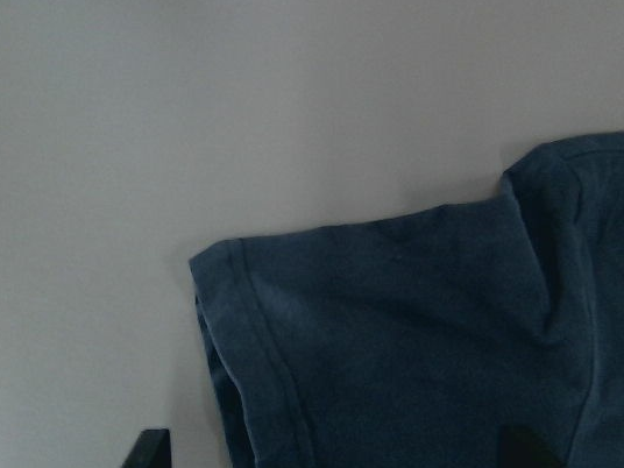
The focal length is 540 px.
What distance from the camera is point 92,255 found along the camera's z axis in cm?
23.8

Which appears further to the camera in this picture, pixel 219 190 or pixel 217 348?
pixel 219 190

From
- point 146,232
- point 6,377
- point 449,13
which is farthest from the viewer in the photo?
point 449,13

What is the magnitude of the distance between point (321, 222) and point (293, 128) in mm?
52

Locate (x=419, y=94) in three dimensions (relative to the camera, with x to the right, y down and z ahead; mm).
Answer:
(60, -78, 307)

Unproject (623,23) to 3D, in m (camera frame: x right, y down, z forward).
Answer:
(0.208, -0.140, 0.370)

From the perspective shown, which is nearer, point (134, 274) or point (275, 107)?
point (134, 274)

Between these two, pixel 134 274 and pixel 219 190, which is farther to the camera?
pixel 219 190

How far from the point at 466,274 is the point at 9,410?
217mm

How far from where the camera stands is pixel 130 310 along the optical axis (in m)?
0.232

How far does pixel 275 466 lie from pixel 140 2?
0.791ft

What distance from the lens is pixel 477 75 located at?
32.2 centimetres

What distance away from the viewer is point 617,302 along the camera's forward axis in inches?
11.80

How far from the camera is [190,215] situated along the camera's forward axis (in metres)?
0.255

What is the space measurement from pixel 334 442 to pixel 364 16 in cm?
22.8

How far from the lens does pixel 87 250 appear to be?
0.783ft

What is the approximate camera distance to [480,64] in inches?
12.78

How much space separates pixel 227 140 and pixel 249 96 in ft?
0.091

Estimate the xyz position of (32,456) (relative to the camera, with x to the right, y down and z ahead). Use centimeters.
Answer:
(-10.8, 8.6, 20.4)

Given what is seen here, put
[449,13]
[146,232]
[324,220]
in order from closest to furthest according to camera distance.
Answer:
[146,232] → [324,220] → [449,13]

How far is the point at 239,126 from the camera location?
0.275 meters

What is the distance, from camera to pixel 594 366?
0.914 ft

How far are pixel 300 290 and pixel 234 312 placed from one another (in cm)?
3.4
